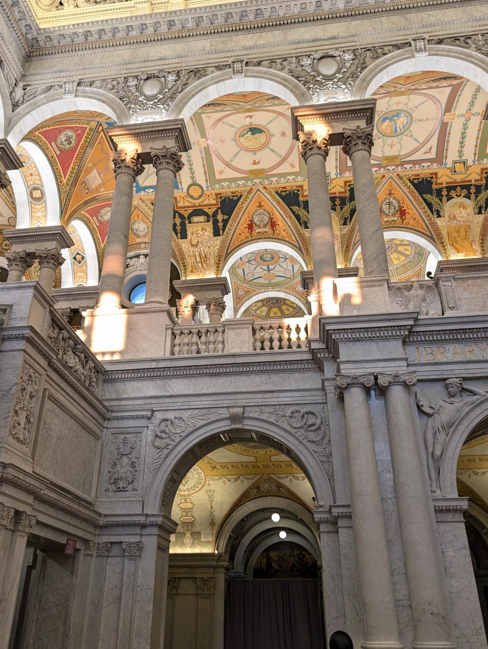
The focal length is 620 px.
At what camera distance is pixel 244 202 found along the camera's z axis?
1704 centimetres

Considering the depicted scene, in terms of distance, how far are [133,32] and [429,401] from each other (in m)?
9.78

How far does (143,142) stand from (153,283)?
3.11 metres

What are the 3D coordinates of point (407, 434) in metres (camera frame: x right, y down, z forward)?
(1.91, 1.28, 7.30)

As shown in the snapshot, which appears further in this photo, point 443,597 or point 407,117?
point 407,117

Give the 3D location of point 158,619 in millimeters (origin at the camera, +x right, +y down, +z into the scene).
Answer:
(-1090, 3731, 7905)

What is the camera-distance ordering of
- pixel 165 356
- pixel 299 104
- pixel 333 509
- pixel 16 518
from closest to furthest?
pixel 16 518
pixel 333 509
pixel 165 356
pixel 299 104

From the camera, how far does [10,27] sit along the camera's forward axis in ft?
40.4

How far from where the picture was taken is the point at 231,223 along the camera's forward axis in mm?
17209

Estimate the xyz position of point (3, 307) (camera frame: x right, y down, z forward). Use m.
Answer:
(-2.47, -0.17, 6.29)

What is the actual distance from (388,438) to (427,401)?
0.79m

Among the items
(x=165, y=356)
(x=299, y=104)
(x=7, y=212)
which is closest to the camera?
(x=165, y=356)

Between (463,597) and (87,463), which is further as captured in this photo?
(87,463)

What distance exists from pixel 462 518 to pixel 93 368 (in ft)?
16.5

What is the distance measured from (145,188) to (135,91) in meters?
4.60

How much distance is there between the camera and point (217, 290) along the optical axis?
1655cm

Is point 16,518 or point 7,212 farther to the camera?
point 7,212

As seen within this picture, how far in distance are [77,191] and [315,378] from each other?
967 cm

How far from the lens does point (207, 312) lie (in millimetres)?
16627

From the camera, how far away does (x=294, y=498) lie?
13425 millimetres

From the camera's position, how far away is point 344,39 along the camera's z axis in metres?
12.0

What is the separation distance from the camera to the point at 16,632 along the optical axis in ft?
23.9

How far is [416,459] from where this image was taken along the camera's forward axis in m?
7.18
